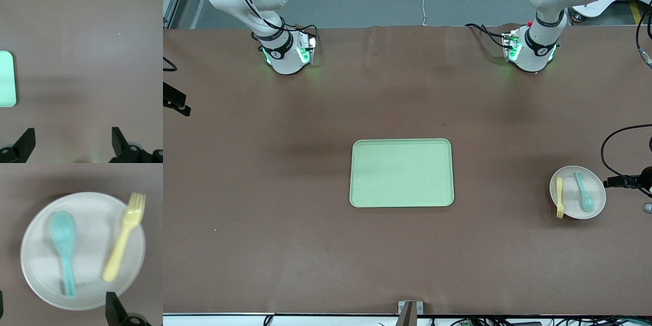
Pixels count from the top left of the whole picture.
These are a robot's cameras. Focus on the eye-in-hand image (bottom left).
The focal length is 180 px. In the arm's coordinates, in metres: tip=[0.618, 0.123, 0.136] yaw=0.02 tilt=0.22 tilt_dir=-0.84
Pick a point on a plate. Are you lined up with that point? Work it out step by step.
Plate: pixel (93, 239)
Spot straight below the gripper: (47, 256)
Error right in the image ≈ 0.076 m
Error up in the image ≈ 0.023 m
Image right, in the arm's axes = (cos(yaw), sin(yaw)) = (cos(0.02), sin(0.02)) = (1.000, 0.020)
Image up, in the arm's axes = (-sin(yaw), cos(yaw)) = (-0.020, 1.000)
Move = error right · image right + error up · image up = 0.076 · (1.000, 0.020) + 0.023 · (-0.020, 1.000) = (0.076, 0.025) m
Goal = tip + move = (0.618, 0.123) + (0.076, 0.025) = (0.694, 0.148) m
Length of the move = √(0.076² + 0.025²) = 0.080 m
Lined up (within 0.02 m)? 0.080 ≥ 0.02, so no
